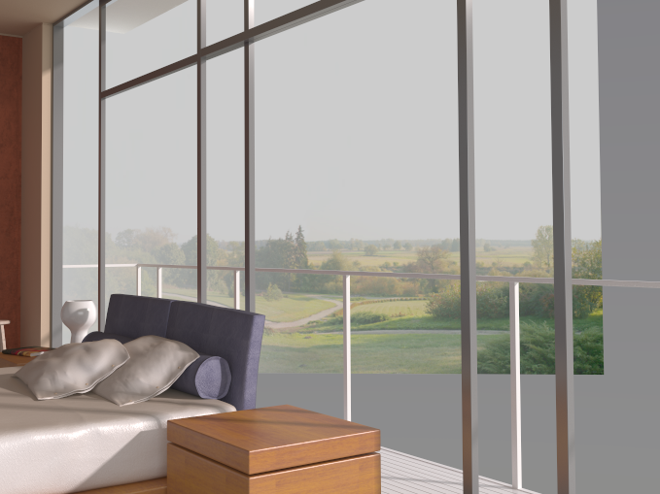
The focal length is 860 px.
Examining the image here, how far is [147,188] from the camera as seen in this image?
80.0 ft

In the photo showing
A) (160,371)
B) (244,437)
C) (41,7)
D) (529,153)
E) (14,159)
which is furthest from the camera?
(529,153)

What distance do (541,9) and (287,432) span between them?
2258 centimetres

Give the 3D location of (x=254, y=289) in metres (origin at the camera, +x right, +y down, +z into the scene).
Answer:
(-0.42, 0.23, 4.75)

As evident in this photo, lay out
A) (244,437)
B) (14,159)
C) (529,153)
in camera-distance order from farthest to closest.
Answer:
(529,153) > (14,159) > (244,437)

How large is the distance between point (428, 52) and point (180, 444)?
71.3 feet

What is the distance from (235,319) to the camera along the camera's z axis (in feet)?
12.9

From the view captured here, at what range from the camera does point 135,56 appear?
24.4m

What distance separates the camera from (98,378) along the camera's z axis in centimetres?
393

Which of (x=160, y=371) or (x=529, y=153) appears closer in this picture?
(x=160, y=371)

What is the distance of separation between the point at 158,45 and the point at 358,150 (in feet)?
21.2

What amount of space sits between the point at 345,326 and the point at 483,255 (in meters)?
19.0

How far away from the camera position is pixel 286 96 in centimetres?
2413

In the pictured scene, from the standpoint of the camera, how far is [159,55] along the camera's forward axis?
24.3 meters

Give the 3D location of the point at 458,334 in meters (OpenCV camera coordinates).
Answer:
(3.52, 2.39, 23.84)

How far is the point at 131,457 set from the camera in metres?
3.39

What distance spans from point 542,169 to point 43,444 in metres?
21.8

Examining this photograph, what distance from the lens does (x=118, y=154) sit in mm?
24421

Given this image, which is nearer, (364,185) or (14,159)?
(14,159)

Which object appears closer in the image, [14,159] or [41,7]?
[41,7]

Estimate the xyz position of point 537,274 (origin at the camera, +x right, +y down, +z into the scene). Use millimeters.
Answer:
(5657, 736, 23715)

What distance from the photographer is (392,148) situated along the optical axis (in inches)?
942

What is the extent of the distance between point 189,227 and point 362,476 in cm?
2160
